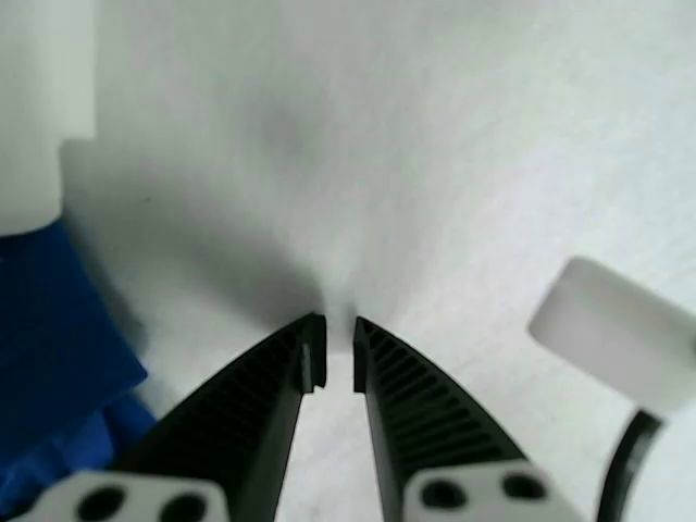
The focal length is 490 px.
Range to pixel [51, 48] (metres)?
0.106 metres
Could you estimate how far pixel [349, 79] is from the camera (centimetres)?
11.4 centimetres
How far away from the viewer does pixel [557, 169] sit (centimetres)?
12.6 centimetres
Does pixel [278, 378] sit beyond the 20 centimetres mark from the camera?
nope
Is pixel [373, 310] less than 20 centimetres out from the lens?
yep
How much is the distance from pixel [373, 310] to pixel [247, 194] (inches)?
1.8 inches
